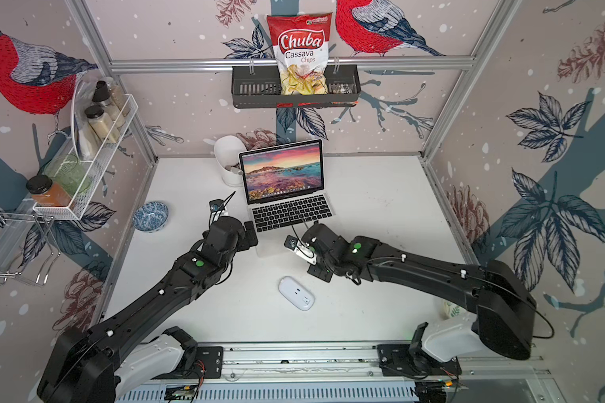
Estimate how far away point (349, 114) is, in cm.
116.1
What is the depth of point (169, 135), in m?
1.20
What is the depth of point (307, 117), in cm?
117.6
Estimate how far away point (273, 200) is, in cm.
107.0
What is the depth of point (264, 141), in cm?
124.3
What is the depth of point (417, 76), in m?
1.03
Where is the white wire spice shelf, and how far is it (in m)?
(101, 112), 0.767 m
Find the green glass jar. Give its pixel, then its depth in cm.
(75, 177), 67.8 cm
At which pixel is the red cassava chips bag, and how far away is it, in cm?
(302, 53), 84.1 cm
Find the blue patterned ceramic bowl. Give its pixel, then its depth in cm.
(151, 216), 103.3 cm
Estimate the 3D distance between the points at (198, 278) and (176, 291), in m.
0.05
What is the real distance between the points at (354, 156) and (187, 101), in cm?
72.1
